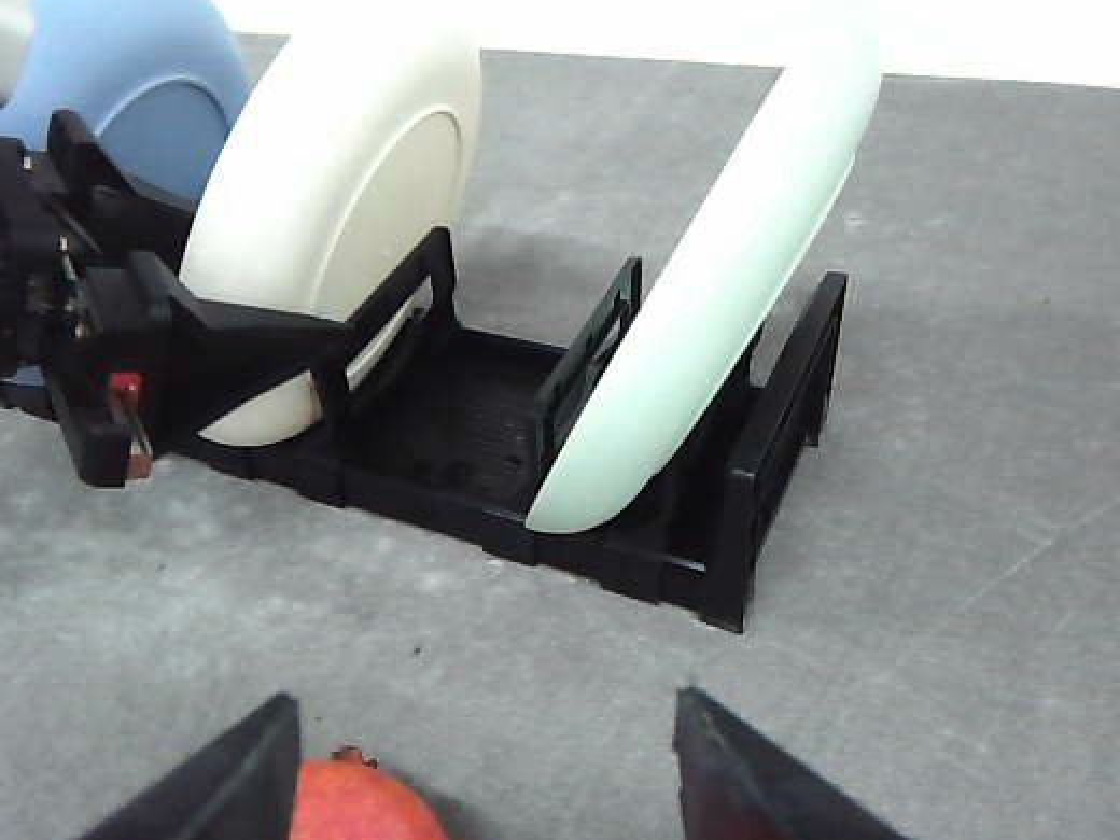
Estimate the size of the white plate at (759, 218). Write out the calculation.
Physical size ≈ 16.2 cm
Edge pixels: (572, 530), (869, 35)
Size in pixels = √((869 − 572)² + (530 − 35)²) = 577 px
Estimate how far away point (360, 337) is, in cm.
38.8
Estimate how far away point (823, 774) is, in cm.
31.1
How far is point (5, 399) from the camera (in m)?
0.499
